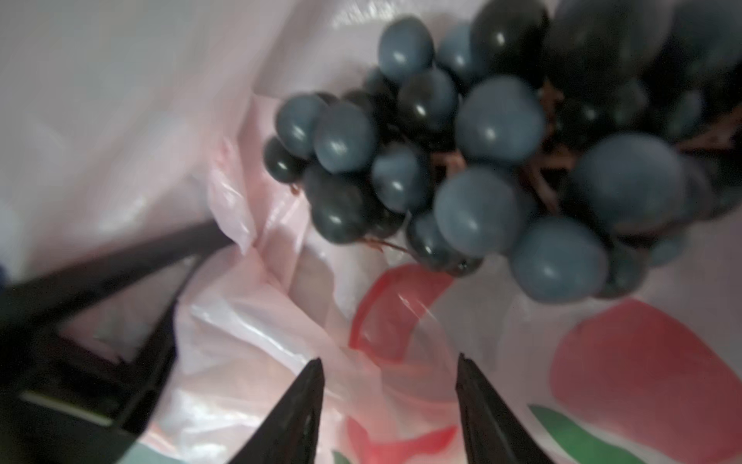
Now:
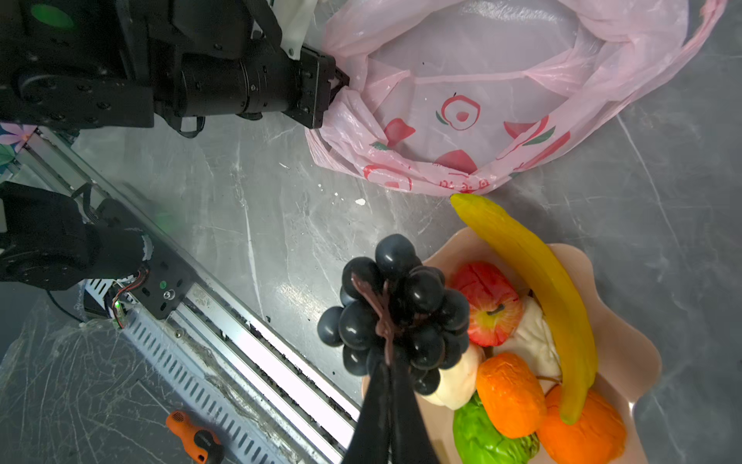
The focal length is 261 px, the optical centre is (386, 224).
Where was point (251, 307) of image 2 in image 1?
out of view
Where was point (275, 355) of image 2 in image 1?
out of view
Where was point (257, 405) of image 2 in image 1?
out of view
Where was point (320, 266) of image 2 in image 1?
out of view
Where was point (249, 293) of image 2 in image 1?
out of view
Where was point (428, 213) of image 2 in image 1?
out of view
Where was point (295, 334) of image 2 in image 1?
out of view
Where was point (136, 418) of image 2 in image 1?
out of view
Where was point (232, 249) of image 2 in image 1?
out of view
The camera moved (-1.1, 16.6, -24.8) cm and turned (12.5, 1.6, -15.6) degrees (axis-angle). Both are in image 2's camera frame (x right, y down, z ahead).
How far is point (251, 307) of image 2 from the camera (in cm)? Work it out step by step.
In image 1: out of view, so can't triangulate
Estimated depth ≈ 34.4 cm
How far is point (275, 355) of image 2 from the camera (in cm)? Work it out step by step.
In image 1: out of view, so can't triangulate
Estimated depth ≈ 32.8 cm
